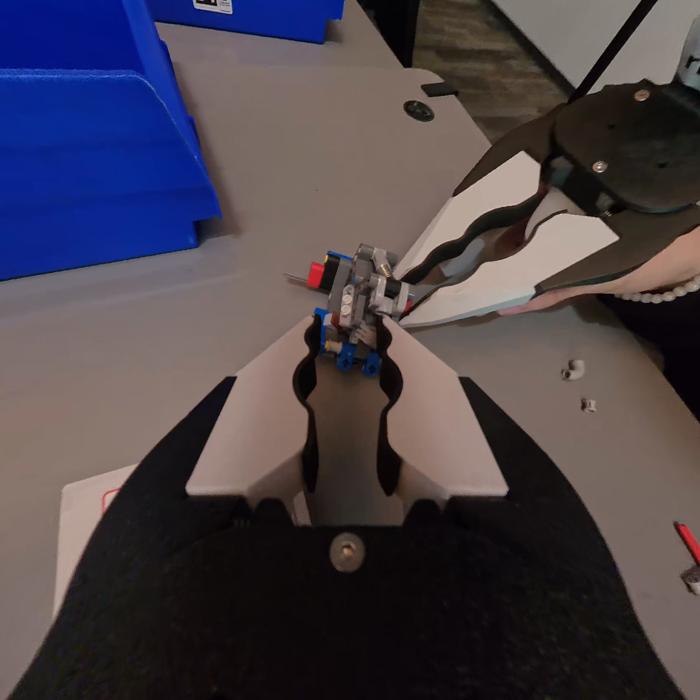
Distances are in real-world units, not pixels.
distance from the spot at x=531, y=326 to the spot at x=420, y=346 is roughly 16.7 cm
The 3D distance between the spot at x=34, y=477 and the spot at x=595, y=290 comes to 30.8 cm.
Of the spot at x=531, y=326 and the spot at x=16, y=229, the shallower in depth is the spot at x=16, y=229.
Looking at the spot at x=34, y=477 and the spot at x=595, y=290, the camera sits closer to the spot at x=34, y=477.
The spot at x=567, y=9 is at a depth of 198.0 cm.
The spot at x=420, y=346 and the spot at x=350, y=240 differ in depth, and the closer of them is the spot at x=420, y=346.
The actual distance between the spot at x=350, y=240 and the spot at x=16, y=229 is close to 18.5 cm.
